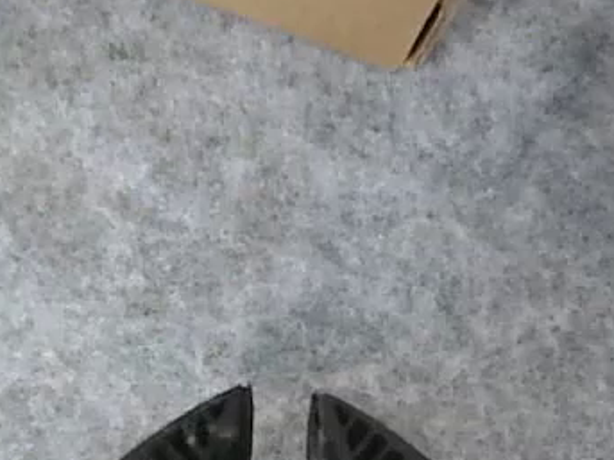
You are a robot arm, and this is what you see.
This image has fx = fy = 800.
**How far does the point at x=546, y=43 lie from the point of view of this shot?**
As far as I can tell, the point at x=546, y=43 is 170 mm from the camera.

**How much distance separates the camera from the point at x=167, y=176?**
As far as I can tell, the point at x=167, y=176 is 162 mm from the camera.

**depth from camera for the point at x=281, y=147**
In camera coordinates, the point at x=281, y=147 has a depth of 164 mm.

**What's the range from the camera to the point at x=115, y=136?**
The distance from the camera to the point at x=115, y=136 comes out to 163 mm.

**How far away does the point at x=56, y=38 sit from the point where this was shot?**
The range from the camera to the point at x=56, y=38 is 166 mm.

